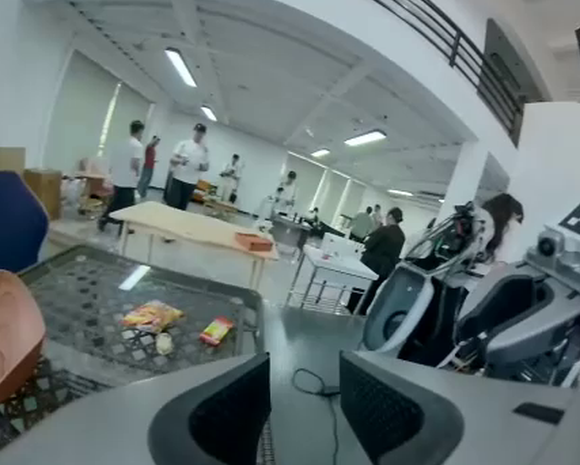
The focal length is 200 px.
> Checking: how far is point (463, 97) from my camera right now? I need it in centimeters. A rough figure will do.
153
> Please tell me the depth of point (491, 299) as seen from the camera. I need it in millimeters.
124
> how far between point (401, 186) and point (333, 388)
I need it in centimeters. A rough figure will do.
529
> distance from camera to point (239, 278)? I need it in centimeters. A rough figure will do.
265
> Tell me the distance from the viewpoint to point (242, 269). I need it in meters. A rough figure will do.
2.92
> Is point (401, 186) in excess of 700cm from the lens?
no
